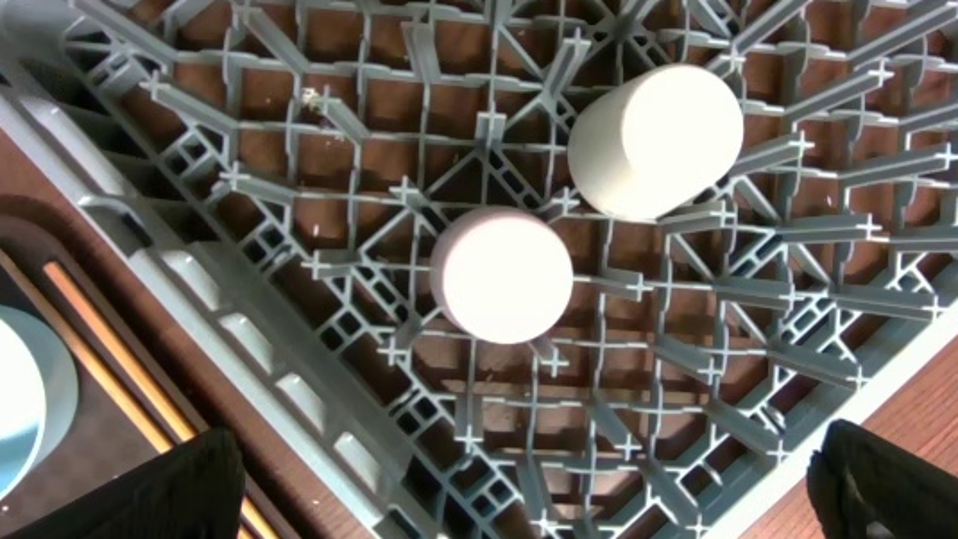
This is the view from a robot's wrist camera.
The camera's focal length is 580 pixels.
<question>What's the move from fingertips to the grey rack at [955, 68], per gripper axis?
A: 27.3 cm to the right, 3.3 cm down, 31.0 cm forward
B: 27.3 cm to the right, 3.3 cm up, 31.0 cm forward
C: 27.3 cm to the left, 3.3 cm down, 31.0 cm forward
D: 27.3 cm to the left, 3.3 cm up, 31.0 cm forward</question>
<answer>B</answer>
<question>Tell me the horizontal and vertical moves to align the end effector with the white cup at [656, 135].
A: 6.0 cm to the right, 1.6 cm up
B: 6.0 cm to the left, 1.6 cm up</question>
<answer>A</answer>
<question>How much more must the gripper move forward for its fingers to be level with the white cup at [656, 135]?
A: 18.7 cm
B: 9.3 cm
C: 26.4 cm
D: 13.2 cm</question>
<answer>A</answer>
